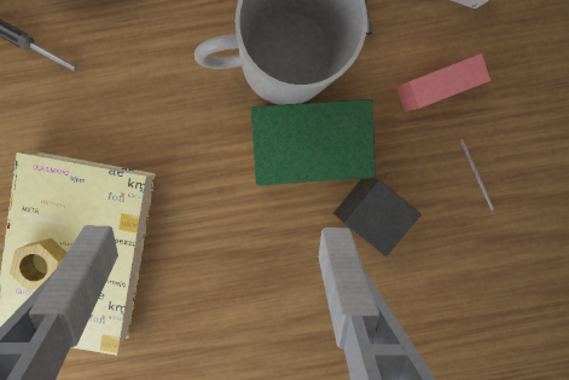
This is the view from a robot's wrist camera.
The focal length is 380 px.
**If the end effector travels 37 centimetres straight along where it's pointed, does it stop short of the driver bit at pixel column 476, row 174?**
nope

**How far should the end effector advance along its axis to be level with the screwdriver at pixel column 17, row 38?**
The fingertips would draw level with the screwdriver at pixel column 17, row 38 after a forward move of 28.5 centimetres.

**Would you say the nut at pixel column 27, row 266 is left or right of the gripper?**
Relative to my fingers, the nut at pixel column 27, row 266 is on my left.

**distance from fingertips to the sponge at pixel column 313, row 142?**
The sponge at pixel column 313, row 142 is located 24.8 centimetres from the end effector's fingertips.

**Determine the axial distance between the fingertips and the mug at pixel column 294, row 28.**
In the gripper's forward direction, the gap from the tips to the mug at pixel column 294, row 28 measures 29.9 centimetres.

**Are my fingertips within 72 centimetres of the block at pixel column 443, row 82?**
yep

